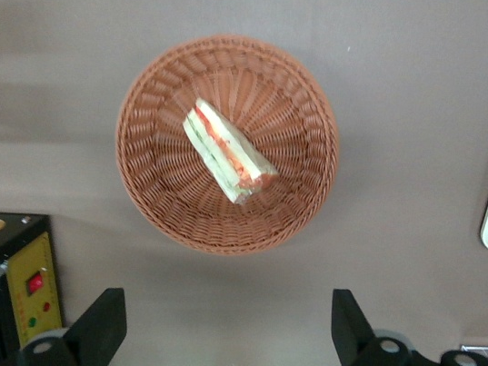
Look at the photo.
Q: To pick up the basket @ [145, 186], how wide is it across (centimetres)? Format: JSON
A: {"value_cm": 29.1}
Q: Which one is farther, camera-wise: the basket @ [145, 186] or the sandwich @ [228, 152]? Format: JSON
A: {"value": "basket"}
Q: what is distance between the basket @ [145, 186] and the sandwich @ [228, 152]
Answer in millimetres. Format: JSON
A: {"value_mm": 154}
